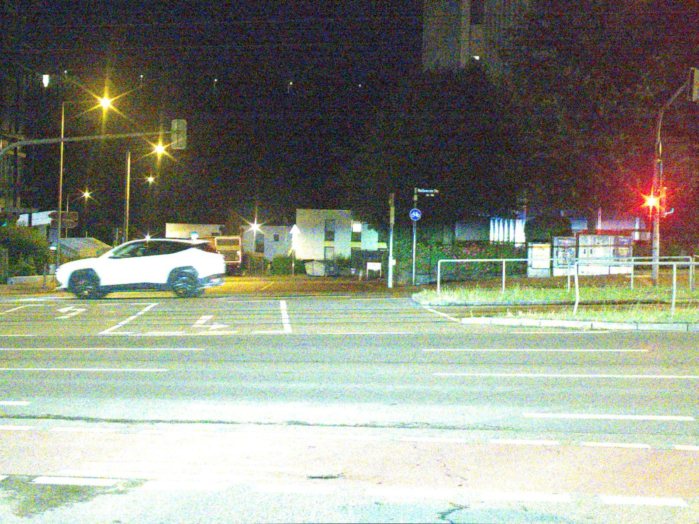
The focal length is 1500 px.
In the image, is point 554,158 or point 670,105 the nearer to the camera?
point 670,105

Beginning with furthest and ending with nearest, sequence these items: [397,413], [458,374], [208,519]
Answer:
[458,374] → [397,413] → [208,519]

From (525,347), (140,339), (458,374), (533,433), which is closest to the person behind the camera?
(533,433)

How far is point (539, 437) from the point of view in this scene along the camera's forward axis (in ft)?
39.7

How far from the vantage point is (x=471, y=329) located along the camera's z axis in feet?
81.6

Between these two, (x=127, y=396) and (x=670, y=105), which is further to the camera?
(x=670, y=105)

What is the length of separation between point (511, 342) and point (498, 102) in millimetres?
38467

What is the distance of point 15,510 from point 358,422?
4.82 metres

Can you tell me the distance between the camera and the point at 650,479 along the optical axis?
33.0ft

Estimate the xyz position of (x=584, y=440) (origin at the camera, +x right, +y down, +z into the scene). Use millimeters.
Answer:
(1912, 1443, 12159)

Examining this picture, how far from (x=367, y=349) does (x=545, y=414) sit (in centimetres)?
692

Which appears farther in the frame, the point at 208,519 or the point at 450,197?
the point at 450,197

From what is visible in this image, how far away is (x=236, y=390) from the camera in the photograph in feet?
50.2

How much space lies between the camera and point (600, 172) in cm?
5410

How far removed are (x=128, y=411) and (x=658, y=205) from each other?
42043 mm

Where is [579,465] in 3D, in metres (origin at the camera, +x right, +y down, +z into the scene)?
(1.64, 1.44, 10.68)

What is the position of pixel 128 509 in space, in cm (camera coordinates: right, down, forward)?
(-127, 141, 860)

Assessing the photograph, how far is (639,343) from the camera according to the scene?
21.2 metres

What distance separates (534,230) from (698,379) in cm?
4662

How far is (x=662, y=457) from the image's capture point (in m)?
11.1

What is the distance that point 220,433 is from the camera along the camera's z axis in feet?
39.3

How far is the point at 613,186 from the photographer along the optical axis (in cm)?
5082

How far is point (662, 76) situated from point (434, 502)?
145ft
